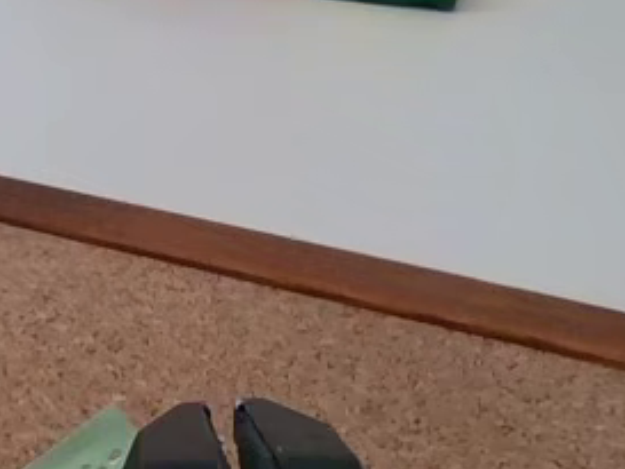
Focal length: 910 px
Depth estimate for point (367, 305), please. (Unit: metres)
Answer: 0.192m.
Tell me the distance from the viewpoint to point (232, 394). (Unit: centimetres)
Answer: About 16.2cm.
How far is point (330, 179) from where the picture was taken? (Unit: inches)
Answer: Its depth is about 10.5in.
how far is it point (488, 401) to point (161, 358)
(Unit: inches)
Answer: Roughly 2.4in in a straight line.
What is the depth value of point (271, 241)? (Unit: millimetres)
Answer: It's 206mm away.
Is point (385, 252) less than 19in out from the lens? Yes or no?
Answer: yes
